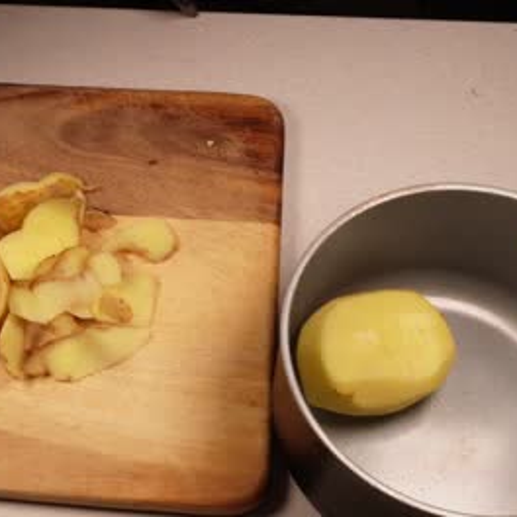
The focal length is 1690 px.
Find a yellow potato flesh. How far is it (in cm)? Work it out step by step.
Location: (375, 353)
Endpoints: (298, 369), (451, 335)
Span in pixels = sqrt((451 - 298)^2 + (369 - 335)^2) = 157 px
Real span ≈ 8.4 cm
Distance = focal length * real span / span in pixels = 1690 * 8.4 / 157 = 90.4 cm
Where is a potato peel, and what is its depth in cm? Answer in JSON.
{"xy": [26, 200], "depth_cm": 101.3}
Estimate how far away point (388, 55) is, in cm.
113.2
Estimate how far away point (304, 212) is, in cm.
106.3
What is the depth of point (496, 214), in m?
0.93
